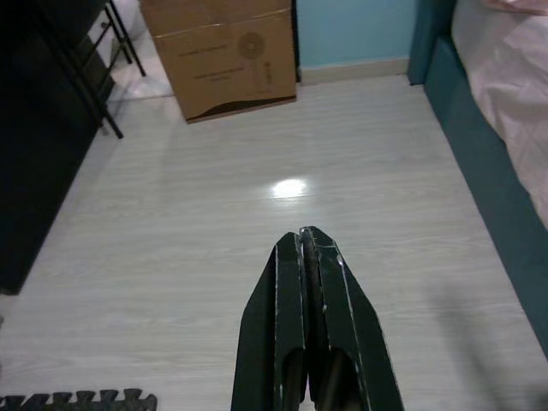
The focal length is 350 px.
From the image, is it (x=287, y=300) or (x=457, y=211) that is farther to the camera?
(x=457, y=211)

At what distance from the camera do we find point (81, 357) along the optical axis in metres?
0.845

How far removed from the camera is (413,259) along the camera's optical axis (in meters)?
0.886

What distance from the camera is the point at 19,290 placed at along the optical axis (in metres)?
0.962

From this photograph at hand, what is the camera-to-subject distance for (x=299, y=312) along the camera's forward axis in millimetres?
71

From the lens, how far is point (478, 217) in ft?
3.046

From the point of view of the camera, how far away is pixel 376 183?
102.3 centimetres

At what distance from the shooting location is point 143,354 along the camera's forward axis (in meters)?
0.834

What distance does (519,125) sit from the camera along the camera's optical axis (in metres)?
0.709

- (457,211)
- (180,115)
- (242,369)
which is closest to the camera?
(242,369)

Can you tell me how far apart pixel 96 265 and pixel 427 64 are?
47.57 inches

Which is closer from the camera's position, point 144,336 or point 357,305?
point 357,305

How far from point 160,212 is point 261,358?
3.441ft

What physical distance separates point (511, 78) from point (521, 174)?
0.204m

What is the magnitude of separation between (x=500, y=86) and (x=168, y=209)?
905mm

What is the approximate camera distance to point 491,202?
0.879 m

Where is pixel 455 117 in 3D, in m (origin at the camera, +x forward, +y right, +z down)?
(1.008, 0.508, -0.246)

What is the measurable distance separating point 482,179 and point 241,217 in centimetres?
64.9

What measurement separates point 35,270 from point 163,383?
0.518 metres

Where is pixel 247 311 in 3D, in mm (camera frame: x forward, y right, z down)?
(77, -6, 23)

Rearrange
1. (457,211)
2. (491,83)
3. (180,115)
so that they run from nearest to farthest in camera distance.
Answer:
(491,83) < (457,211) < (180,115)

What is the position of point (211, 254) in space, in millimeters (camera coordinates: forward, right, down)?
(959, -178, 138)

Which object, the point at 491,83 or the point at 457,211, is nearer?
the point at 491,83
